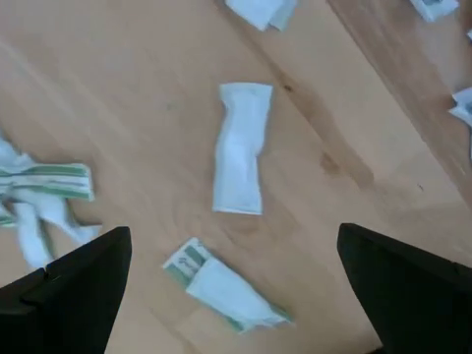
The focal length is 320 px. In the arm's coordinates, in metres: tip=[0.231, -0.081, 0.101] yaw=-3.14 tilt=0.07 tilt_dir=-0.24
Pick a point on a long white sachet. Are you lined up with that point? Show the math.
Long white sachet: pixel (240, 147)
Going straight down, the gripper lands at: (230, 157)
Error right in the image ~ 0.005 m
Error up in the image ~ 0.007 m
Image right, in the arm's axes = (cos(yaw), sin(yaw)) = (cos(-3.14), sin(-3.14)) = (-1.000, -0.002)
Image up, in the arm's axes = (-sin(yaw), cos(yaw)) = (0.002, -1.000)
Move = error right * image right + error up * image up = 0.005 * (-1.000, -0.002) + 0.007 * (0.002, -1.000) = (-0.005, -0.007) m
New position = tip + move = (0.231, -0.081) + (-0.005, -0.007) = (0.226, -0.088) m
Length of the move = sqrt((-0.005)**2 + (-0.007)**2) = 0.009 m
Lined up (within 0.02 m)? 0.009 < 0.02, so yes
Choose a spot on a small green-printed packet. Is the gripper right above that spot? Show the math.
Small green-printed packet: pixel (188, 262)
Going straight down, the gripper lands at: (230, 157)
Error right in the image ~ -0.031 m
Error up in the image ~ -0.085 m
Image right, in the arm's axes = (cos(yaw), sin(yaw)) = (cos(-3.14), sin(-3.14)) = (-1.000, -0.002)
Image up, in the arm's axes = (-sin(yaw), cos(yaw)) = (0.002, -1.000)
Move = error right * image right + error up * image up = -0.031 * (-1.000, -0.002) + (-0.085) * (0.002, -1.000) = (0.031, 0.085) m
New position = tip + move = (0.231, -0.081) + (0.031, 0.085) = (0.262, 0.004) m
Length of the move = sqrt(0.031**2 + 0.085**2) = 0.090 m
Lined up (within 0.02 m)? 0.090 >= 0.02, so no
